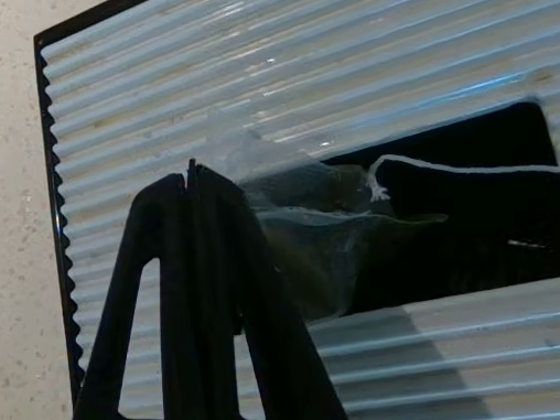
Q1. how far away is the spot at pixel column 19, row 107 from the camera in this shot
A1. 35.8 cm

Q2. So which is further, the spot at pixel column 63, row 192 or the spot at pixel column 503, row 41?
A2. the spot at pixel column 63, row 192

Q3. How far is the spot at pixel column 281, row 185 from where the picture was taken?
A3. 14.2 cm

Q4. What's the depth to the spot at pixel column 346, row 164?
A4. 14.0 cm

Q5. From the camera, how far is the spot at pixel column 150, row 0?
A5. 15.8 cm

Q6. What's the camera depth reading for the spot at pixel column 78, row 87?
A6. 16.3 cm

